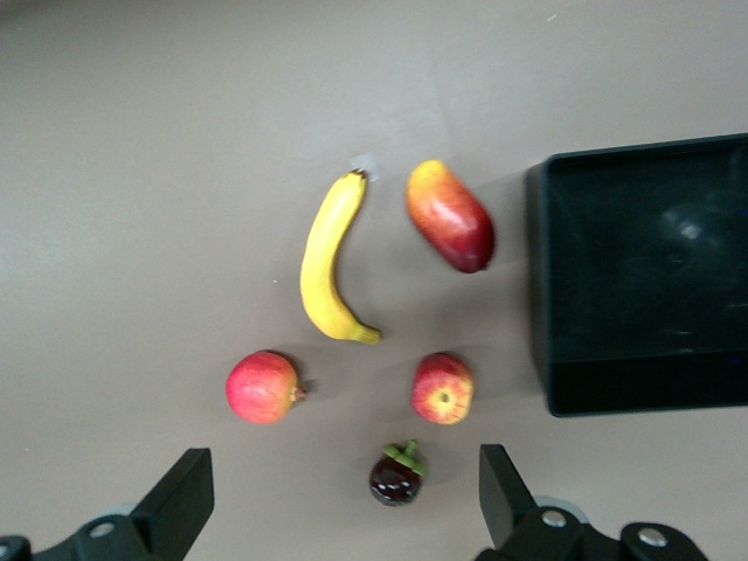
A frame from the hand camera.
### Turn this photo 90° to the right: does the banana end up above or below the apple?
Above

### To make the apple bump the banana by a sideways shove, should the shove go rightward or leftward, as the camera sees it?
Leftward

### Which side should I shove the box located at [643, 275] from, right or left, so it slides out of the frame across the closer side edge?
Left

